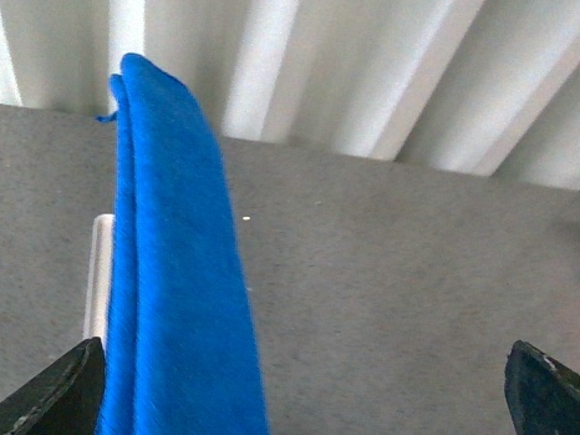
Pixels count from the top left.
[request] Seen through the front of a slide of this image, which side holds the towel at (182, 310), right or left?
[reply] left
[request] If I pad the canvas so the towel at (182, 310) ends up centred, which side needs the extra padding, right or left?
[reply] left
